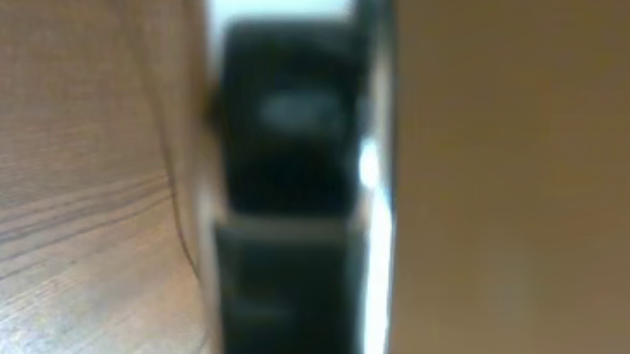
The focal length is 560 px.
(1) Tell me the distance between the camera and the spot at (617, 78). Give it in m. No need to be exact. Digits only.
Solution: 0.71
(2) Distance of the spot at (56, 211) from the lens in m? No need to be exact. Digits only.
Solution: 0.33
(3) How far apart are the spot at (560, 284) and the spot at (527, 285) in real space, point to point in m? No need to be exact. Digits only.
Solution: 0.04
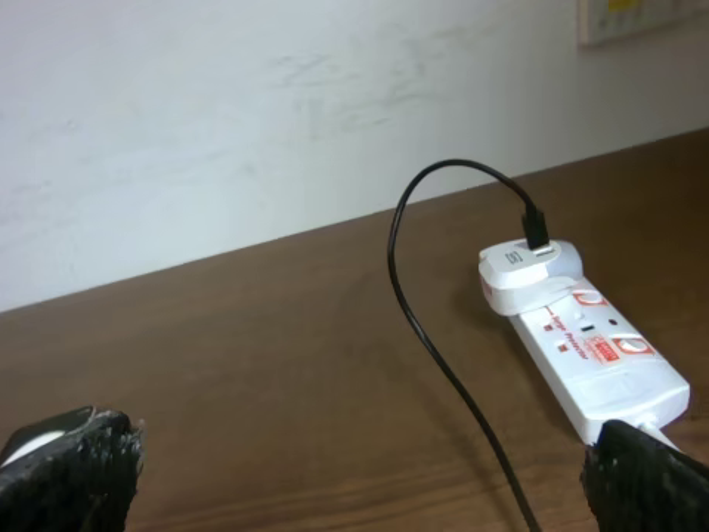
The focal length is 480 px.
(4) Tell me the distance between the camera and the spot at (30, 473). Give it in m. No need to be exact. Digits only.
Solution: 0.07
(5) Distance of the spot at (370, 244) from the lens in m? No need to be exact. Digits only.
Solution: 0.55
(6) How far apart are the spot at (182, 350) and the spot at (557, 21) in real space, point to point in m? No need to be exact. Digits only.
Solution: 0.54
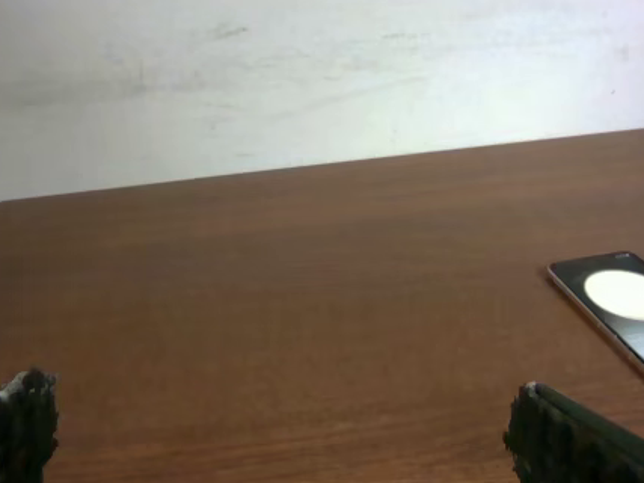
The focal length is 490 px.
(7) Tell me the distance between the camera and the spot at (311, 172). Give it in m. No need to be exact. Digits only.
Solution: 0.61
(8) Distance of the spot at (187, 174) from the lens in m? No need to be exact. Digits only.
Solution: 0.62
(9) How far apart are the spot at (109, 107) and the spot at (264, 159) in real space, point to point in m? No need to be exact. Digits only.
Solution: 0.19
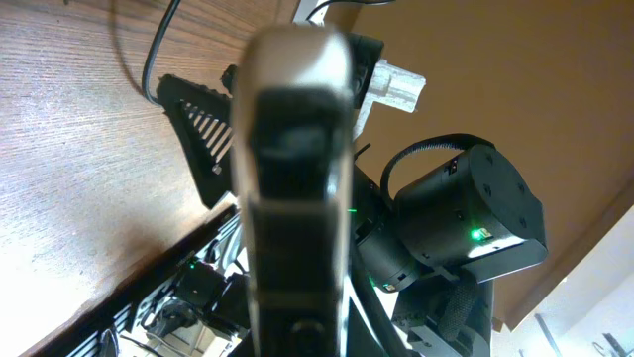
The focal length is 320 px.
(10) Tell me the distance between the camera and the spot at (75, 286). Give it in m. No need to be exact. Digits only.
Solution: 0.30
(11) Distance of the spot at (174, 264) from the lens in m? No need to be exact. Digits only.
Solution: 0.46
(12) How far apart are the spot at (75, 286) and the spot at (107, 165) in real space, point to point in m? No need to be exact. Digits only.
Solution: 0.13
